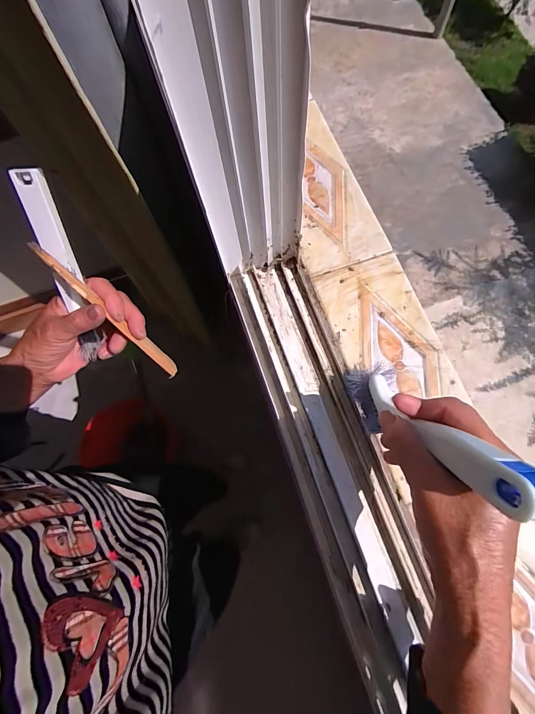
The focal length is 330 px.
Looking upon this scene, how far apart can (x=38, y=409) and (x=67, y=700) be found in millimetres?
1400

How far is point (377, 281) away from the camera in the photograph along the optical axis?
349mm

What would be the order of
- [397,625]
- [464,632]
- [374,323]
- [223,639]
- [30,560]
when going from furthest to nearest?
1. [223,639]
2. [374,323]
3. [397,625]
4. [30,560]
5. [464,632]

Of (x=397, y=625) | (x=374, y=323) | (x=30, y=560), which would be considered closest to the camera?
(x=30, y=560)

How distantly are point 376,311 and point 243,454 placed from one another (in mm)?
1052

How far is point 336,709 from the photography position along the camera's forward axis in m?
0.96

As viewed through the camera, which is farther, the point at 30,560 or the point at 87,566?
the point at 87,566

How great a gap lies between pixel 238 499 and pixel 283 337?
3.587 ft

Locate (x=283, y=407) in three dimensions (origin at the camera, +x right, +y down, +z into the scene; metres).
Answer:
(0.016, 0.048, 0.310)

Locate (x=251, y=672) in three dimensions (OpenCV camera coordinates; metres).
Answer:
(-0.052, 1.046, 1.079)

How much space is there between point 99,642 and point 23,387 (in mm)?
222

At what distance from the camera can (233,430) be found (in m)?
1.34

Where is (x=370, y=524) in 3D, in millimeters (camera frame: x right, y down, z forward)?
(90, 145, 283)

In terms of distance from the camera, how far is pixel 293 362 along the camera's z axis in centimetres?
32.0

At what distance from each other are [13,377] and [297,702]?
1.29m

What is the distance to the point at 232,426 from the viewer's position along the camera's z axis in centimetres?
134.1

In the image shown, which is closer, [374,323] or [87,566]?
[87,566]

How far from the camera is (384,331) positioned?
33.1cm

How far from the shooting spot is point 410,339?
32.8cm

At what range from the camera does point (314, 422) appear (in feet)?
1.00

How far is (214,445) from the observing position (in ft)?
4.23

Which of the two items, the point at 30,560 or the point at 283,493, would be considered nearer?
the point at 30,560

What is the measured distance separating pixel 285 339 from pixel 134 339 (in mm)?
145
